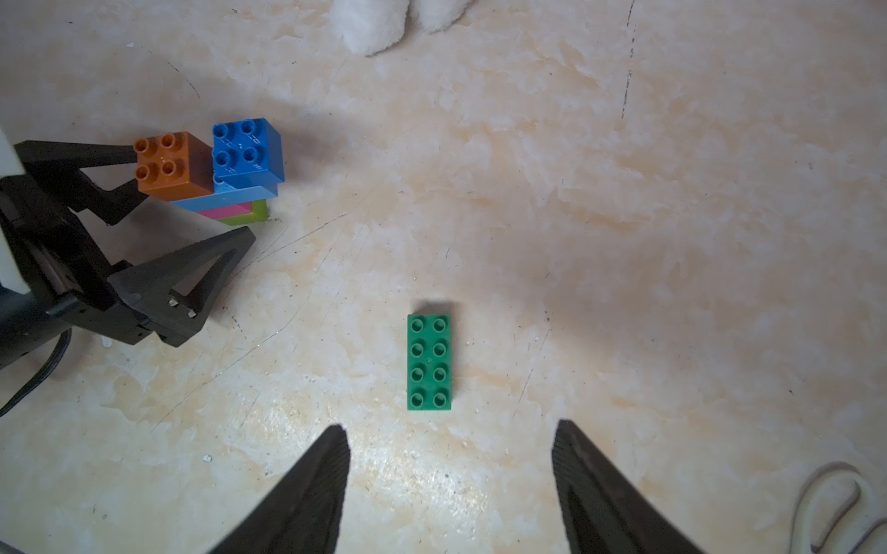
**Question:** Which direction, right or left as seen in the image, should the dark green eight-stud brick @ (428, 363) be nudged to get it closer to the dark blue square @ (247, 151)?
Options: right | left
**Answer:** left

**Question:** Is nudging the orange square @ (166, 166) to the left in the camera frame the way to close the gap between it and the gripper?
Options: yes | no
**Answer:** no

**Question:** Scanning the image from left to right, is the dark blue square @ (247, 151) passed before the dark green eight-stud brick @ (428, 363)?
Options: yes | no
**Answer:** yes

